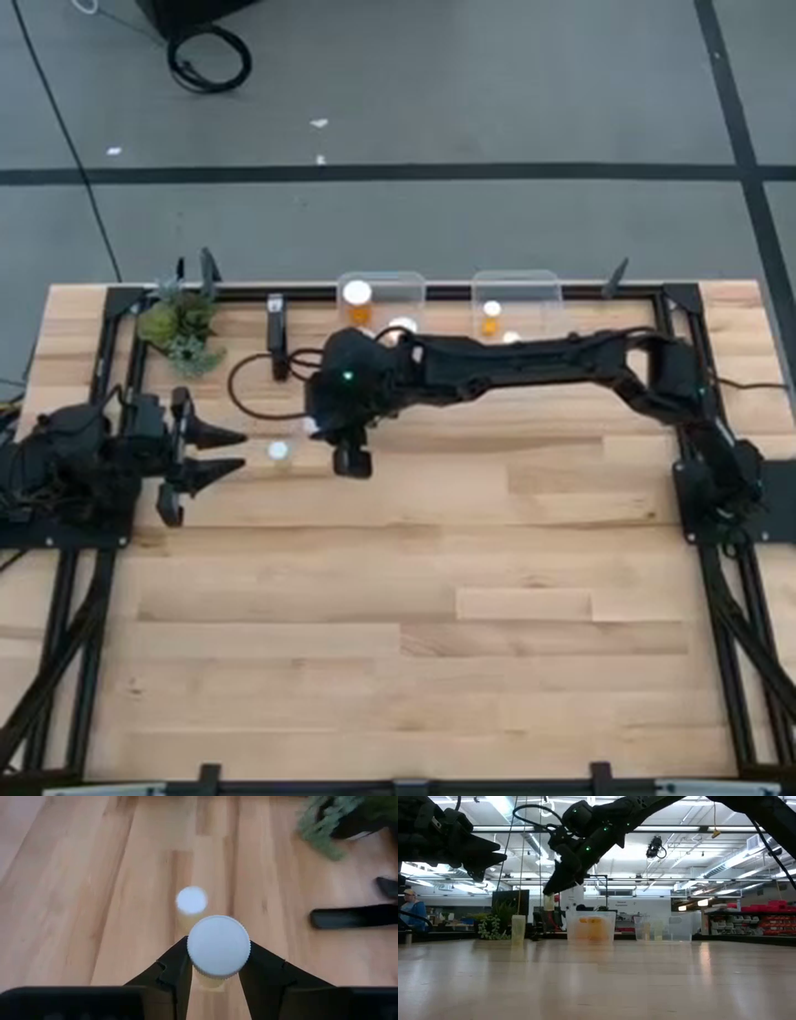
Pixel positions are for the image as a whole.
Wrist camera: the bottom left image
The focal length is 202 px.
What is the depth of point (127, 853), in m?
0.269
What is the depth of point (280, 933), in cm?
23.0
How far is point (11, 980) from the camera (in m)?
0.199
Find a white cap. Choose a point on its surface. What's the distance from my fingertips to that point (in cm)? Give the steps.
Where the fingertips would meet: at (218, 943), depth ≈ 10.9 cm
White cap: at (219, 947), depth ≈ 8.3 cm
Ahead = object depth - fingertip depth = 8.3 - 10.9 = -2.6 cm
Right of the fingertips ≈ -0.2 cm
Down from the fingertips ≈ -0.3 cm
Distance = √(ahead² + right² + down²) = √((-2.6)² + (-0.2)² + (-0.3)²) = 2.6 cm
